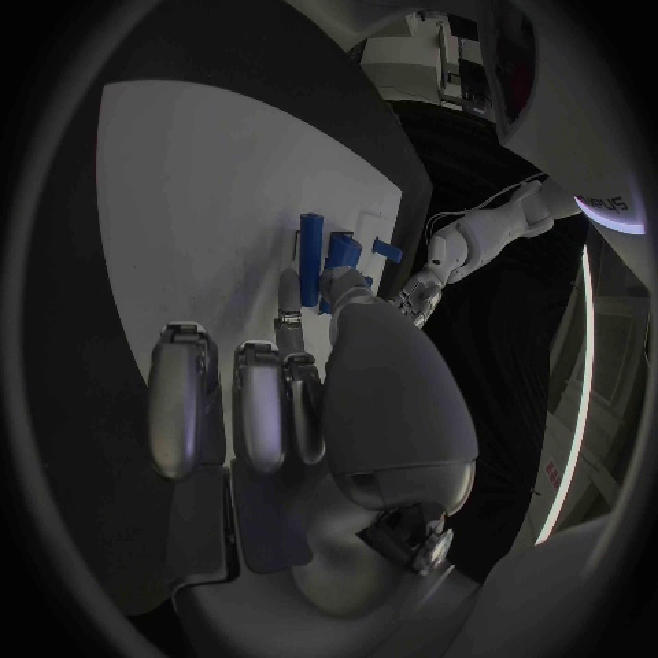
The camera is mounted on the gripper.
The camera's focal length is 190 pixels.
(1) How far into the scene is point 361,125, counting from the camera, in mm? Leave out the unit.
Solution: 153
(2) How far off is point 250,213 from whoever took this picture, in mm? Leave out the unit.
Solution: 110
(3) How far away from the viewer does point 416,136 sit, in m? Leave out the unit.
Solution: 0.882
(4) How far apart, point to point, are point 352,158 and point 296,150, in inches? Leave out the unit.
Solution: 3.2
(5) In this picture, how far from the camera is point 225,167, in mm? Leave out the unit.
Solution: 84
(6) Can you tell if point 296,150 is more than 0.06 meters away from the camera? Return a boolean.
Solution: true
